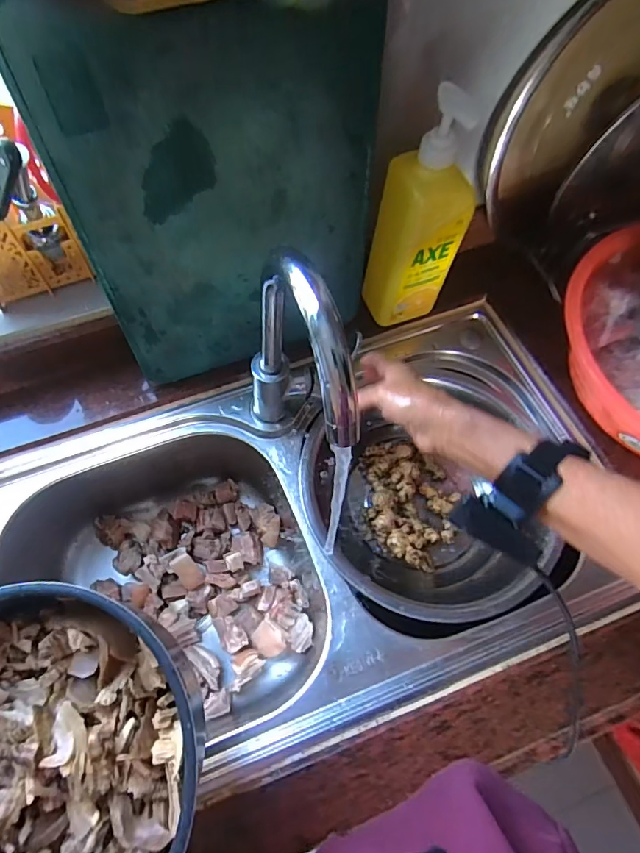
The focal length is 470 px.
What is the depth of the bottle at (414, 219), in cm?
53.7
